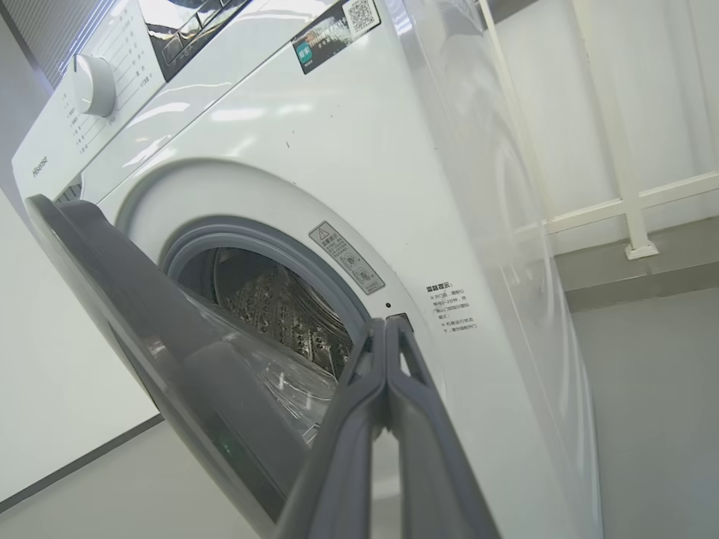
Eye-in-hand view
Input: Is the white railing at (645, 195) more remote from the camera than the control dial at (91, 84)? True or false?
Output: true
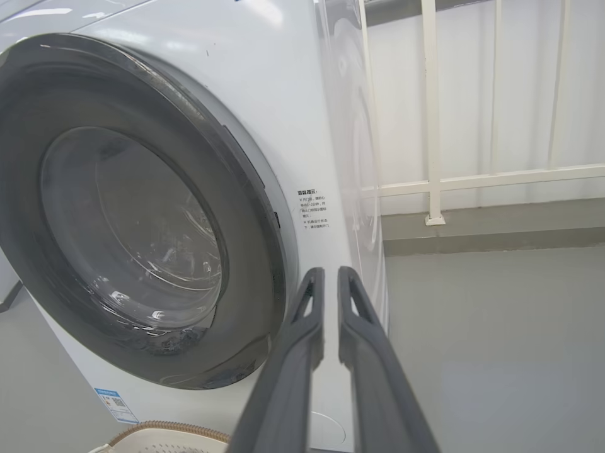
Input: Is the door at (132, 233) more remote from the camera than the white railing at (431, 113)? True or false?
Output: false
